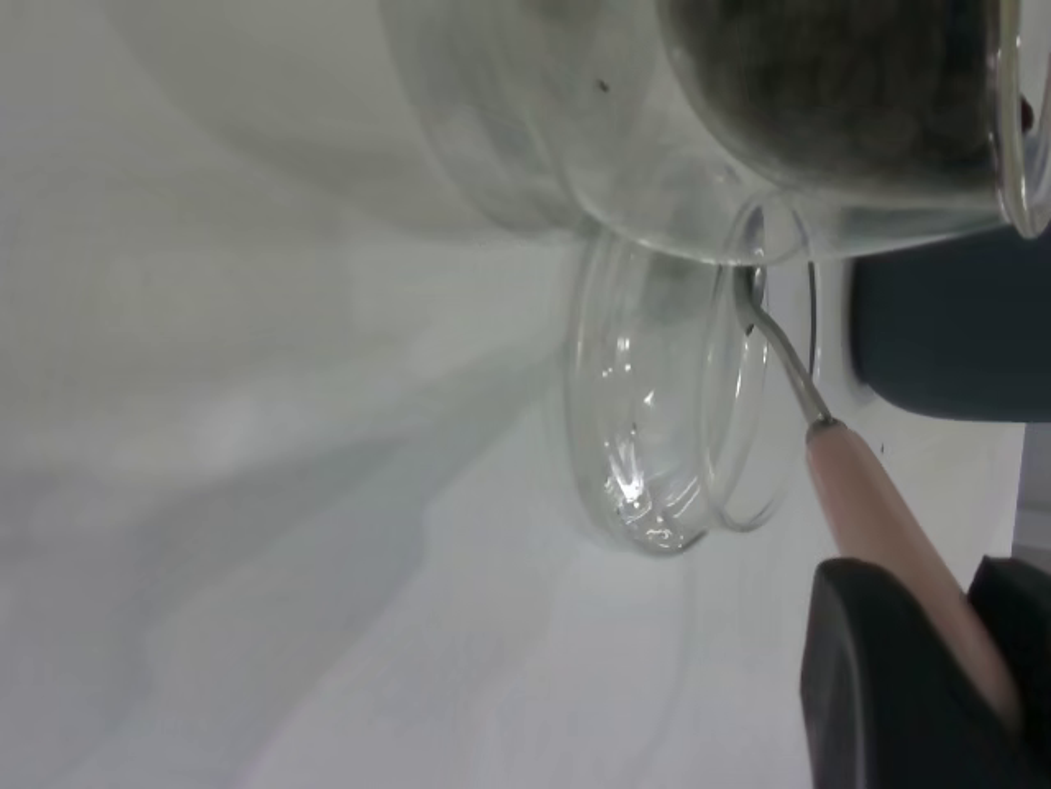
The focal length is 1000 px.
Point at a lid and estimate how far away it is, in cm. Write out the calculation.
Pixel: (687, 431)
Opposite edges: (685, 260), (685, 548)
Apparent size = 548 - 260 = 288 px
Physical size ~ 7.5 cm
Distance = focal length * physical size / apparent size = 1000 * 7.5 / 288 = 26.0 cm
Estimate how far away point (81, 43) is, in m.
0.109
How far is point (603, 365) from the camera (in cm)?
21.5
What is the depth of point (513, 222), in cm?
18.2
